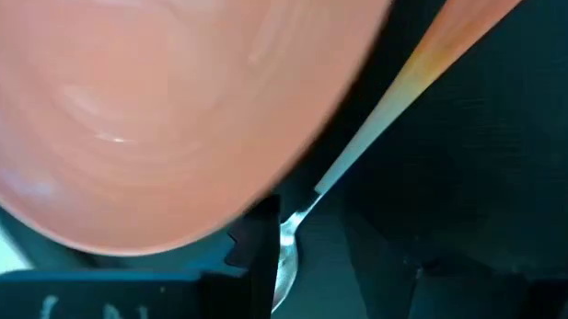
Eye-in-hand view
Say whether the spot at pixel <252, 217> sits closer to the lens than the spot at pixel <102, 55> does.
yes
Tell me the distance from the viewpoint to the spot at pixel <551, 53>.
It's roughly 0.078 m from the lens.
Depth of the spot at pixel <144, 53> from the viewer?
That's 0.124 m.
Which of these two is further from the camera: the spot at pixel <56, 153>, the spot at pixel <393, 260>?
The spot at pixel <56, 153>.
From the camera, how far is the spot at pixel <241, 242>?
About 0.070 m.
